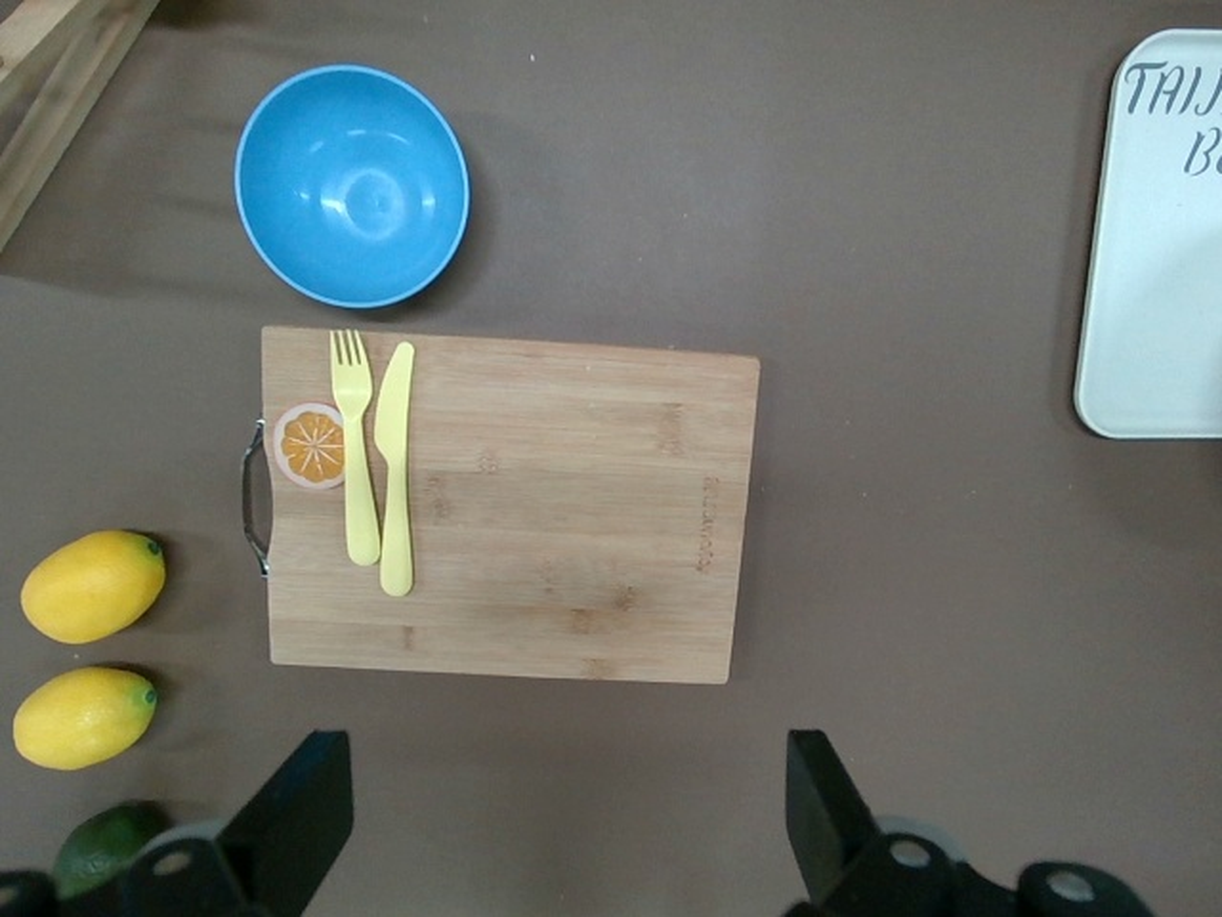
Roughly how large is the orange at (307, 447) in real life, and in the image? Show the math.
Real size ≈ 5.5 cm
Edge pixels: (307, 404), (307, 486)
Apparent size = 486 - 404 = 82 px
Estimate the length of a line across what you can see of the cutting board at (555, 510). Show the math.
Real size ≈ 32.2 cm
Edge pixels: (272, 494), (742, 522)
Apparent size = √((742 - 272)² + (522 - 494)²) = 471 px
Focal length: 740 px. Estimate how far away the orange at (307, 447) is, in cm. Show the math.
Distance = focal length × real size / apparent size = 740 × 5.5 / 82 = 49.6 cm
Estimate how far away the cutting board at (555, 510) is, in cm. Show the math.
Distance = focal length × real size / apparent size = 740 × 32.2 / 471 = 50.6 cm
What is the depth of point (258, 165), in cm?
43.2
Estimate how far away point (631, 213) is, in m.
0.488
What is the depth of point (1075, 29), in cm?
48.0
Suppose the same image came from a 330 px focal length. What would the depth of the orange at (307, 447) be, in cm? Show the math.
Distance = focal length × real size / apparent size = 330 × 5.5 / 82 = 22.1 cm
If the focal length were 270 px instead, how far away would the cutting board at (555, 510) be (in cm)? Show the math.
Distance = focal length × real size / apparent size = 270 × 32.2 / 471 = 18.5 cm
